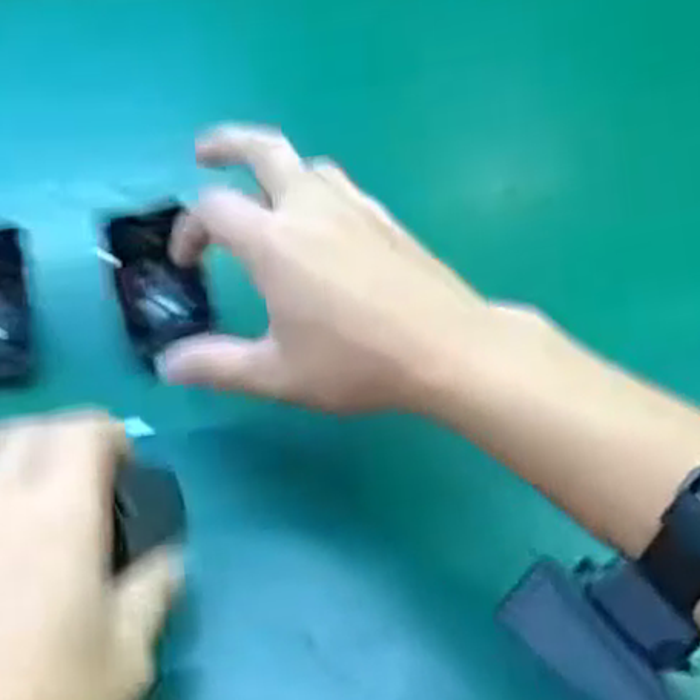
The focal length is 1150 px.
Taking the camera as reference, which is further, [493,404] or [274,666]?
[274,666]

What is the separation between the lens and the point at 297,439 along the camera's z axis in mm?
510

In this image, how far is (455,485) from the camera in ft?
1.612

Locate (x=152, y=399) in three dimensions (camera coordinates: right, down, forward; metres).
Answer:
(-0.089, 0.022, 0.522)

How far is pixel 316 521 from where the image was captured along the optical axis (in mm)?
501

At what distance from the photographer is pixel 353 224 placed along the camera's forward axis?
43.0 centimetres

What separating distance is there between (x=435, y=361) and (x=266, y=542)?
0.145m

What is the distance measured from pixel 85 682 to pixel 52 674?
0.039ft

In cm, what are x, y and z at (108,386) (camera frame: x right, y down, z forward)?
(-11.0, 1.6, 52.5)

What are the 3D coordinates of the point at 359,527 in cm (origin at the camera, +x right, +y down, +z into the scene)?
(0.4, 7.5, 49.8)

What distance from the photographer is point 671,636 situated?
1.156 ft

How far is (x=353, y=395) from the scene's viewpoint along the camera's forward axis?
40.5 cm

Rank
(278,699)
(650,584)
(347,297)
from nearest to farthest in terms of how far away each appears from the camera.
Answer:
1. (650,584)
2. (347,297)
3. (278,699)

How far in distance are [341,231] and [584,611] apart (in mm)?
160

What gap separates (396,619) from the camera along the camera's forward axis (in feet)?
1.601

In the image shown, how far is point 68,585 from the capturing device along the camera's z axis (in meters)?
0.334

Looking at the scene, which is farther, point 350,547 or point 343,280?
point 350,547

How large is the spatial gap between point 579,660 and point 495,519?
0.125 meters

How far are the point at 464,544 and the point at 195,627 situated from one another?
0.383ft

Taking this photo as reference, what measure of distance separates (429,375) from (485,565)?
0.401ft

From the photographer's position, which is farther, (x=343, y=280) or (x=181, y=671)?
(x=181, y=671)

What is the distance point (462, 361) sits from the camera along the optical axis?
0.394 meters

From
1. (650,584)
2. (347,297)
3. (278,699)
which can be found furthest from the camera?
(278,699)
